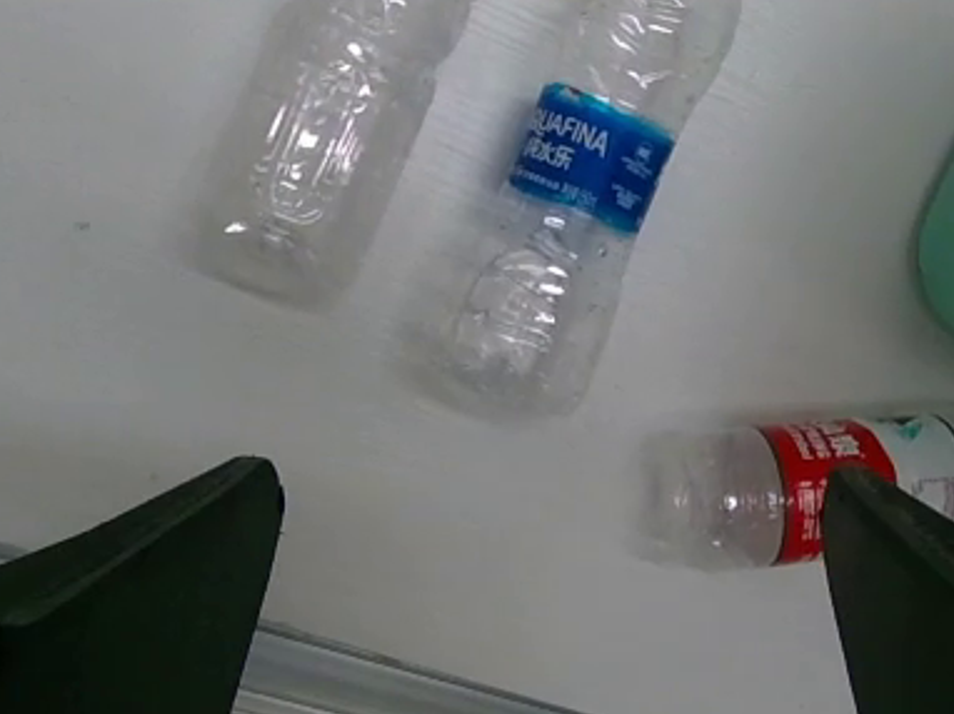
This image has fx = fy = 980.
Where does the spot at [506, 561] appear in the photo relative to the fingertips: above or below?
below
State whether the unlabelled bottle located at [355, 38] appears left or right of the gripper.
left
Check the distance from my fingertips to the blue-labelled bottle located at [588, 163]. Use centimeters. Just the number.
23.0
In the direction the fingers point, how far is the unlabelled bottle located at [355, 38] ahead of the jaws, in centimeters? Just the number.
25.8
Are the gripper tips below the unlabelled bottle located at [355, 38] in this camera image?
yes
